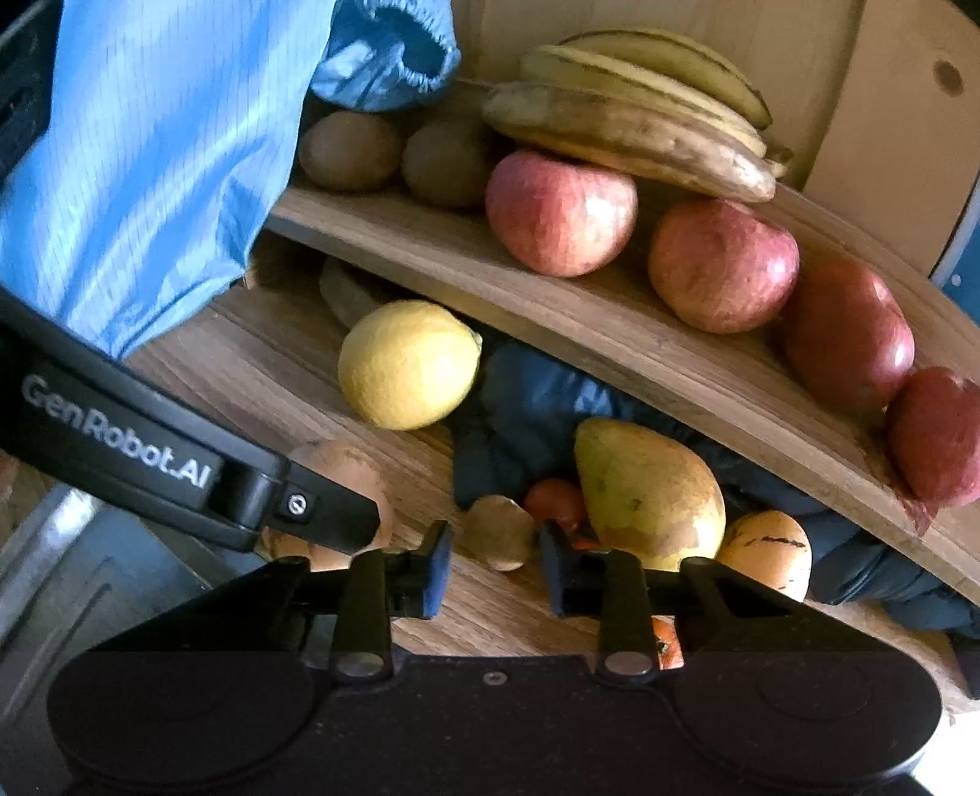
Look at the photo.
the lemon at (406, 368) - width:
5.6 centimetres
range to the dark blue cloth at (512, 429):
19.0 centimetres
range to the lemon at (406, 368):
17.8 centimetres
